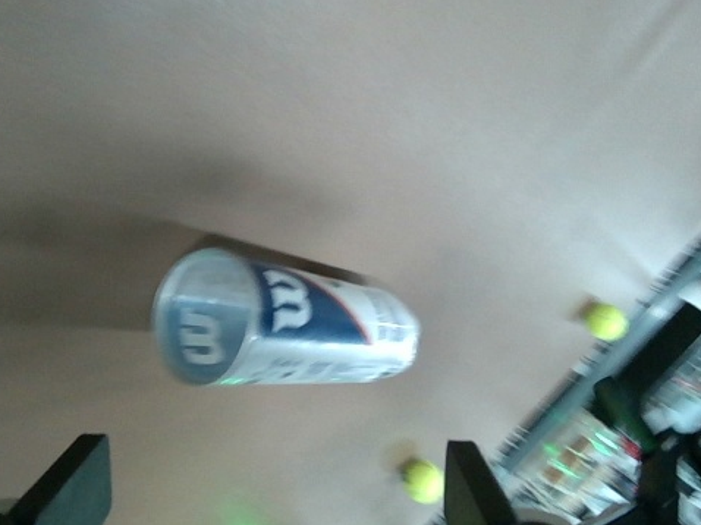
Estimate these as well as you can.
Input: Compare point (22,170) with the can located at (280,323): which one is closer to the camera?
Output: point (22,170)
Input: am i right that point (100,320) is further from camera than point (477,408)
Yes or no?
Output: no
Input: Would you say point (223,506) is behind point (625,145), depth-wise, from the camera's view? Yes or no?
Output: no
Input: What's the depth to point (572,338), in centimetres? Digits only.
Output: 119.3
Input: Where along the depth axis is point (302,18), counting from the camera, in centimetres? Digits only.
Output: 27.8
